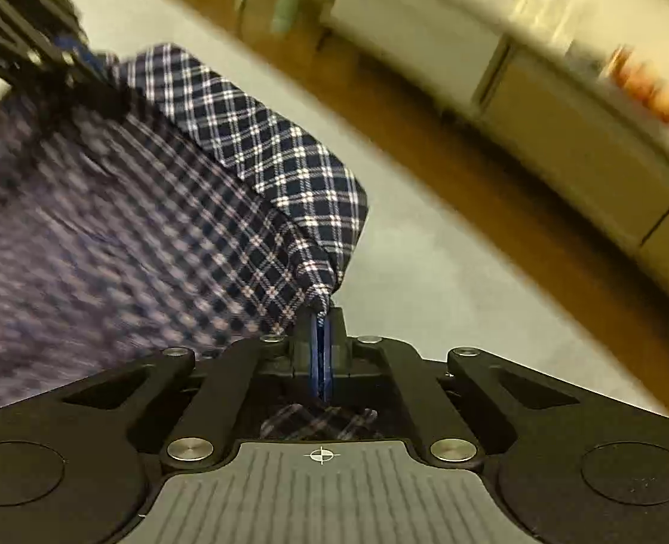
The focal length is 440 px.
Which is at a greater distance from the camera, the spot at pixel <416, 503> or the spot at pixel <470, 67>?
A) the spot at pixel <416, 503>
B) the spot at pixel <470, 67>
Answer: B)
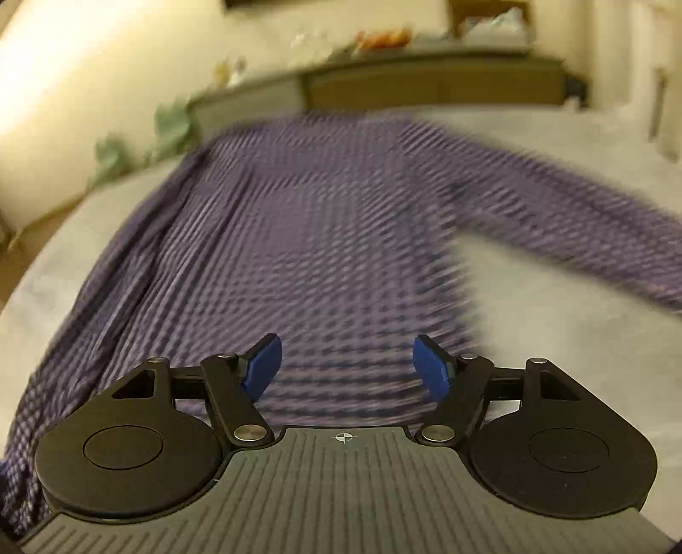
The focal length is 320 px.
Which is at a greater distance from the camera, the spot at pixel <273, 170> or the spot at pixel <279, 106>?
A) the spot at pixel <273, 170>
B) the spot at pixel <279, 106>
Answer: B)
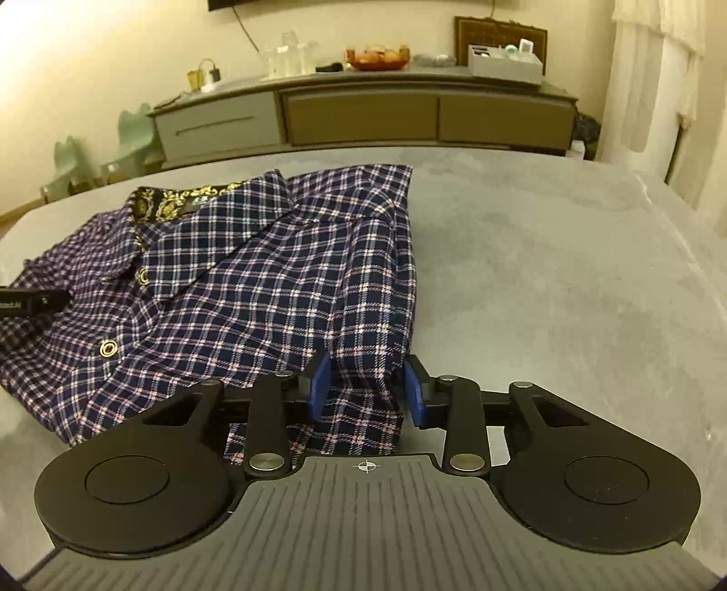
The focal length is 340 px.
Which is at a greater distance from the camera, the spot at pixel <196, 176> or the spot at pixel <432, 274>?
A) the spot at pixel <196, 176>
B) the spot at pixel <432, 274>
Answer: A)
